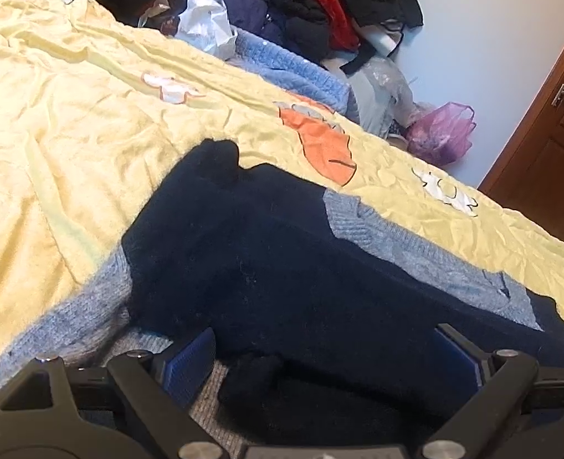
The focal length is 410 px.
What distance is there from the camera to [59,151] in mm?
224

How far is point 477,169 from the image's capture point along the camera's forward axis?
2170 millimetres

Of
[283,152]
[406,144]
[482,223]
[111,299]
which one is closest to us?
[111,299]

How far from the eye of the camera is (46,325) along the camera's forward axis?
12.4 cm

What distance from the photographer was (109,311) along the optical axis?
13.9cm

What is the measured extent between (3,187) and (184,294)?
0.393ft

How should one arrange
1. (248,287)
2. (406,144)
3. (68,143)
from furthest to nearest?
(406,144) → (68,143) → (248,287)

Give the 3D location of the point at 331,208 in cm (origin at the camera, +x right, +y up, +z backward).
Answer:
(3.5, 1.5, -30.0)

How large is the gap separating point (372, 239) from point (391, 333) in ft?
0.426

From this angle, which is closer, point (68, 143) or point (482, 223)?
point (68, 143)

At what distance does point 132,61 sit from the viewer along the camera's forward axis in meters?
0.382

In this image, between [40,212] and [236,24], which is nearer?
[40,212]

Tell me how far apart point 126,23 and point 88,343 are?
668mm

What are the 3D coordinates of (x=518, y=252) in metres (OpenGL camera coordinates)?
(0.279, -0.028, -0.434)

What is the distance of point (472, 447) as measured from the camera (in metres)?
0.057

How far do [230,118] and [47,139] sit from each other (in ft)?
0.577

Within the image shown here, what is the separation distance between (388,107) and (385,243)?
1.584 m

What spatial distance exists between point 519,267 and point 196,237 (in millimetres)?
354

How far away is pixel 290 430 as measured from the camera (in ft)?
0.423

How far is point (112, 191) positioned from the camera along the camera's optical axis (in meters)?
0.223

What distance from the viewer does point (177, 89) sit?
14.32 inches

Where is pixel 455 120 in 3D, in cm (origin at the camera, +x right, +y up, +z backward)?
(82.4, 52.7, -182.0)

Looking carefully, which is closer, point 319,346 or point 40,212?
point 319,346
